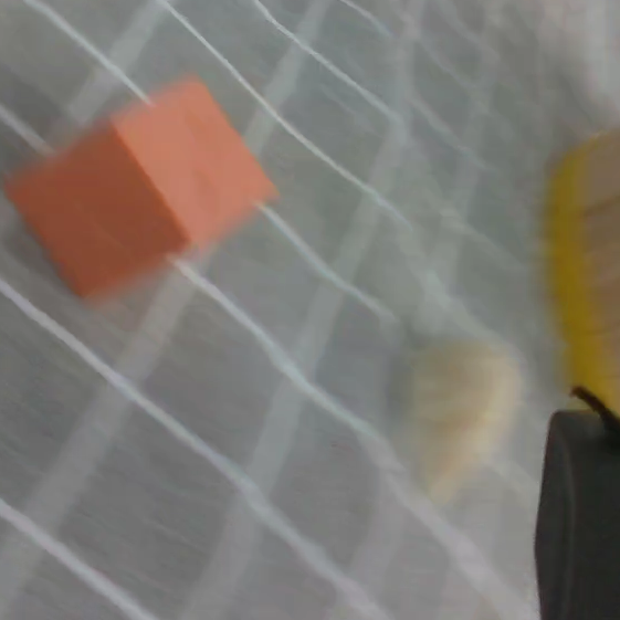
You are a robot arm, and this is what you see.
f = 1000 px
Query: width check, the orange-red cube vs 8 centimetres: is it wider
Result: No.
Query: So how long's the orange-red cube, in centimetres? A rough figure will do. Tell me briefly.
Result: 5 centimetres end to end.
